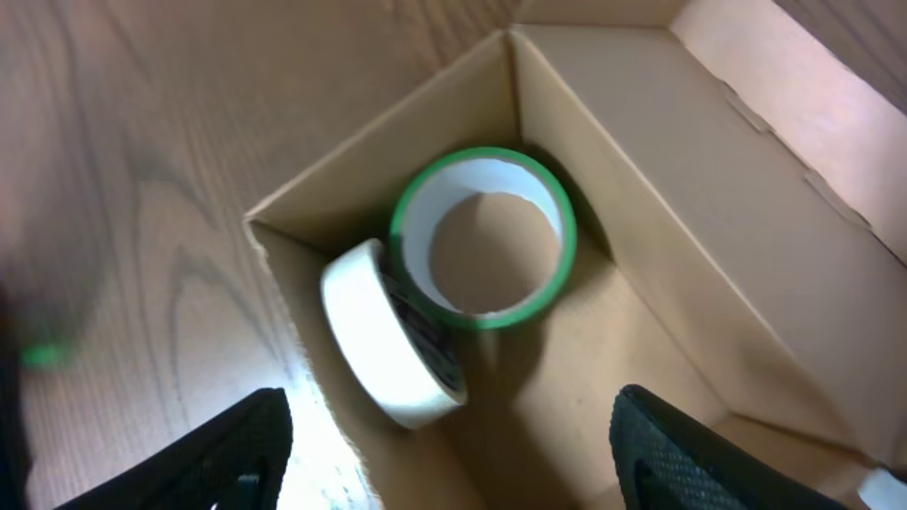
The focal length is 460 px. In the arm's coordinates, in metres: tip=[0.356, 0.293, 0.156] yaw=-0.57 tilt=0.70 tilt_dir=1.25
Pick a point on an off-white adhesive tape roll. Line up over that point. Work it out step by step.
Off-white adhesive tape roll: pixel (394, 346)
Where the gripper would land: (511, 388)
Gap right in the picture: about -0.037 m
Gap up in the picture: about 0.018 m
Picture right, in the arm's axes = (cos(yaw), sin(yaw)) = (cos(-0.57), sin(-0.57)) = (0.842, -0.540)
Picture up, in the arm's axes = (-sin(yaw), cos(yaw)) = (0.540, 0.842)
Move = gap right * picture right + gap up * picture up = -0.037 * (0.842, -0.540) + 0.018 * (0.540, 0.842) = (-0.021, 0.035) m
New position = tip + move = (0.356, 0.293) + (-0.021, 0.035) = (0.335, 0.328) m
Distance to move = sqrt((-0.021)^2 + 0.035^2) = 0.041 m
Lined up before the move (within 0.02 m)? 0.041 >= 0.02, so no
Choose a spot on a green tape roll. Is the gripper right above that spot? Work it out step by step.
Green tape roll: pixel (483, 169)
Where the gripper would land: (511, 388)
Gap right in the picture: about -0.008 m
Gap up in the picture: about 0.111 m
Picture right, in the arm's axes = (cos(yaw), sin(yaw)) = (cos(-0.57), sin(-0.57)) = (0.842, -0.540)
Picture up, in the arm's axes = (-sin(yaw), cos(yaw)) = (0.540, 0.842)
Move = gap right * picture right + gap up * picture up = -0.008 * (0.842, -0.540) + 0.111 * (0.540, 0.842) = (0.053, 0.098) m
New position = tip + move = (0.356, 0.293) + (0.053, 0.098) = (0.409, 0.391) m
Distance to move = sqrt(0.053^2 + 0.098^2) = 0.111 m
Lined up (within 0.02 m)? 0.111 >= 0.02, so no
